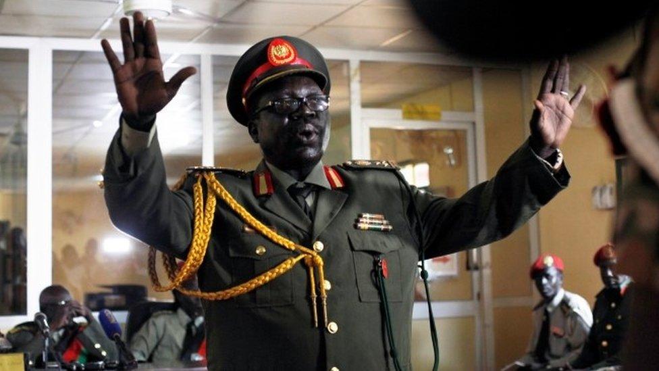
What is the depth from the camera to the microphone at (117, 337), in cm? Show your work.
Edge pixels: (102, 309), (131, 370)
True size across the line of sight ≈ 31.3 cm
Size in pixels = √((131 - 102)² + (370 - 309)²) = 68 px
Focal length ≈ 980 px
Depth = focal length · true size / size in pixels = 980 · 31.3 / 68 = 451.1 cm
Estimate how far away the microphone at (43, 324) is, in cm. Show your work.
Edge pixels: (38, 312), (45, 337)
True size across the line of sight ≈ 11.5 cm
Size in pixels = √((45 - 38)² + (337 - 312)²) = 26 px
Depth = focal length · true size / size in pixels = 980 · 11.5 / 26 = 433.5 cm
